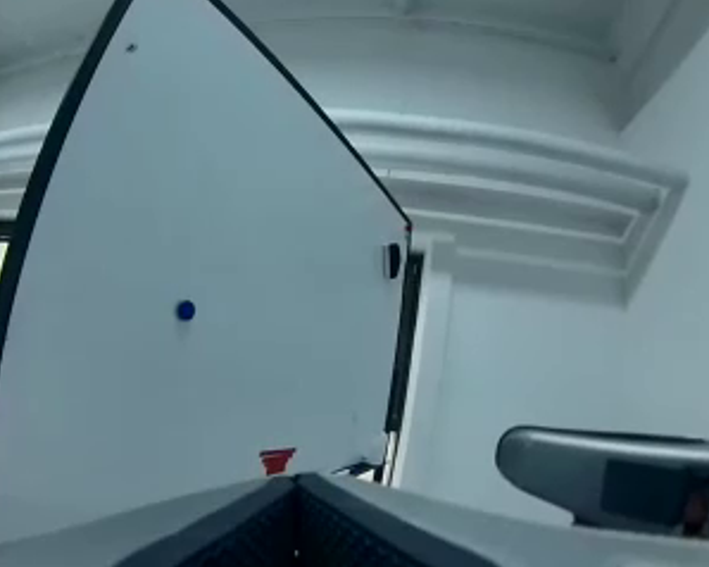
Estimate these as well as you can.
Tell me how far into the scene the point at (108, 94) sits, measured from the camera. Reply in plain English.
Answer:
In this image, the depth of the point at (108, 94) is roughly 0.378 m.
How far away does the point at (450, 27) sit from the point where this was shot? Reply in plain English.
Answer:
The distance from the camera to the point at (450, 27) comes out to 1.966 m.
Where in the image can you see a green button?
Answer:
The camera can't see the green button from here.
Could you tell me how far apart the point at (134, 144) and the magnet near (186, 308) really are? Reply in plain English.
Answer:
The 3D distance between the point at (134, 144) and the magnet near (186, 308) comes to 0.258 m.
